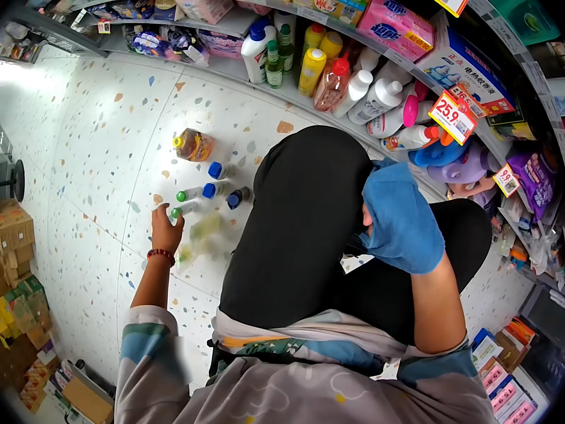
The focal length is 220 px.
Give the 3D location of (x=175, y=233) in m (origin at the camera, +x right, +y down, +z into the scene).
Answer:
(-0.261, 0.052, 0.488)

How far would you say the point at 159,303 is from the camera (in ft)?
1.12

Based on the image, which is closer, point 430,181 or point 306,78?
point 306,78

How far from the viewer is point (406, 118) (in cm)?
41.0

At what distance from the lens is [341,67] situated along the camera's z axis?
38.7 centimetres

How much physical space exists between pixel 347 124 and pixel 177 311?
103.0cm

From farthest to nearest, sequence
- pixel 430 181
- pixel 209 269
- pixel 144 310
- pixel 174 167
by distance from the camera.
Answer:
pixel 209 269 > pixel 174 167 > pixel 430 181 > pixel 144 310

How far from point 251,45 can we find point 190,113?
0.40m

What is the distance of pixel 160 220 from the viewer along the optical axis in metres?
0.48

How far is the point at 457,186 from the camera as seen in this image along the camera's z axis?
1.926 feet

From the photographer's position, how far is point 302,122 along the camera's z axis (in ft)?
2.33

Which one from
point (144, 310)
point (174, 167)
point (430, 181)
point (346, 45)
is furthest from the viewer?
point (174, 167)

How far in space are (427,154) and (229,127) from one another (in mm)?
682

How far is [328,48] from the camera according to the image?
39.3 cm

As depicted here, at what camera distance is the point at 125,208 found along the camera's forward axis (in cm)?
75.4

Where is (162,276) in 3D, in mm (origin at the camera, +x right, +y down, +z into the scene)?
(-247, 133, 387)

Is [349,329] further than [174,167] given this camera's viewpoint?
No

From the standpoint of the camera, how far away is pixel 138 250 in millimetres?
784

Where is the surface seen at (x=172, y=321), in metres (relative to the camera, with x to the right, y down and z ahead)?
(-0.203, 0.204, 0.332)

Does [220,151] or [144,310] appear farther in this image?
[220,151]

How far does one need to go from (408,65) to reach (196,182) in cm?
73.1

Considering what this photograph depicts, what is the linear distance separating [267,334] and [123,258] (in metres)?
0.86

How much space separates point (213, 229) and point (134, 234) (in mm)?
401
